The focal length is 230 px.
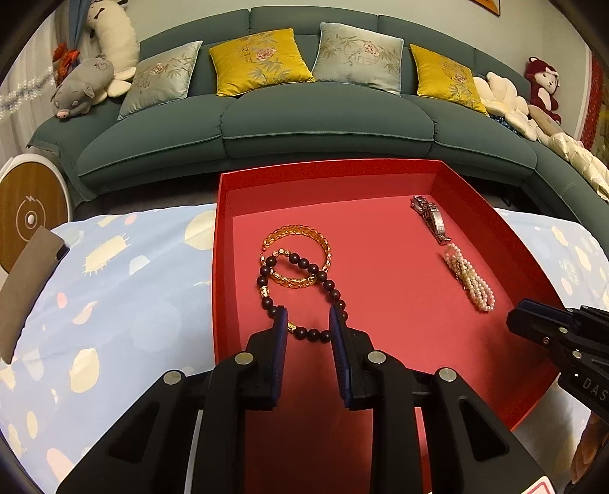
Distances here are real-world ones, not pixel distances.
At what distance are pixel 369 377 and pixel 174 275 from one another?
0.169 m

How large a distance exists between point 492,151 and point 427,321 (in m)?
0.927

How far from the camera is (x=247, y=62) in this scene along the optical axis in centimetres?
72.3

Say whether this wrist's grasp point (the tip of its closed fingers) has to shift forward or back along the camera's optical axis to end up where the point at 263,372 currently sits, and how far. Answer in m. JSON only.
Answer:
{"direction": "back", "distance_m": 0.056}

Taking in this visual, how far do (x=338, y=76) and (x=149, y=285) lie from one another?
42.46 inches

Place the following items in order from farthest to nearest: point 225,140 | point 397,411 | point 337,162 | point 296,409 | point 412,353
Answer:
1. point 225,140
2. point 337,162
3. point 412,353
4. point 296,409
5. point 397,411

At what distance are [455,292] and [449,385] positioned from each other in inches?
5.21

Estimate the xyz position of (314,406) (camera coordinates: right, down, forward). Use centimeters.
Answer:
(0.5, 8.7, 11.6)

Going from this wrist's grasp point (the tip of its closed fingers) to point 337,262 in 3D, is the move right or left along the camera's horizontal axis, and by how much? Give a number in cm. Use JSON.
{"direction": "right", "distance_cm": 2.5}

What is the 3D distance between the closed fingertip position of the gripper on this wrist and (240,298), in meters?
0.056

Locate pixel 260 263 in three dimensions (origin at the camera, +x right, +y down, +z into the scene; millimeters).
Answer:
(-35, 6, 183)

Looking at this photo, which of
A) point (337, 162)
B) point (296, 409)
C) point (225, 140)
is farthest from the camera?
point (225, 140)

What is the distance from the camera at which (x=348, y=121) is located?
2.017ft

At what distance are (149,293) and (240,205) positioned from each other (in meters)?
0.115

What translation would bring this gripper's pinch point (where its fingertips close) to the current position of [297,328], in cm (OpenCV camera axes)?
(-0.5, 1.2, 1.4)

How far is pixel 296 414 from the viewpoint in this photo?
0.368 ft

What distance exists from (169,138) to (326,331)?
2.504 feet

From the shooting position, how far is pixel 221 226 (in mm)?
162

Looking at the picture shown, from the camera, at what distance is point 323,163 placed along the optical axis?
20.3 cm

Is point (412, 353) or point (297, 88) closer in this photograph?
point (412, 353)

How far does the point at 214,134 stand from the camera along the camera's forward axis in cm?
61.6

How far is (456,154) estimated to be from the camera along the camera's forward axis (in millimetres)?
666

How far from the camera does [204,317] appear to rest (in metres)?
0.153

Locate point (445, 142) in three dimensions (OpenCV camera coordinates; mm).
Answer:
(483, -391, 645)

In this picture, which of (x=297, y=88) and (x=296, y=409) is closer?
(x=296, y=409)

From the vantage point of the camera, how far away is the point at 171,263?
0.599 feet
